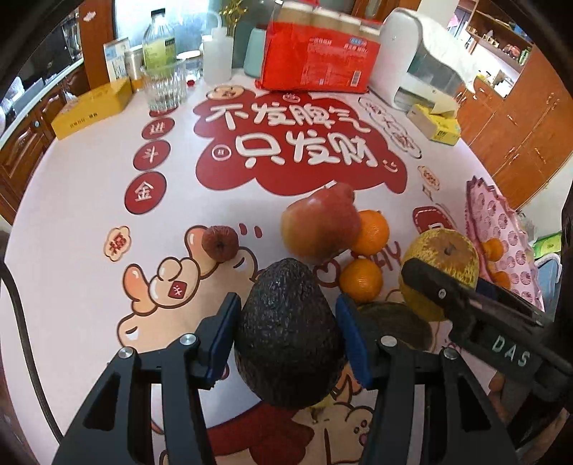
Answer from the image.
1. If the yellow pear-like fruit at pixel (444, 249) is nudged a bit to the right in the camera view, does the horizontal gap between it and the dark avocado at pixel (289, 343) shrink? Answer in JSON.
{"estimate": "no"}
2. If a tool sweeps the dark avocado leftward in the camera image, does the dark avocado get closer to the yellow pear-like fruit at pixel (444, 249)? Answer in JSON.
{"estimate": "no"}
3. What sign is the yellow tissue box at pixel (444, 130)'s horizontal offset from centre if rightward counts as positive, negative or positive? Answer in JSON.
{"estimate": "positive"}
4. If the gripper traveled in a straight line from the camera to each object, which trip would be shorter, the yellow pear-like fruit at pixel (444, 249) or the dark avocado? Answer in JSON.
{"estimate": "the dark avocado"}
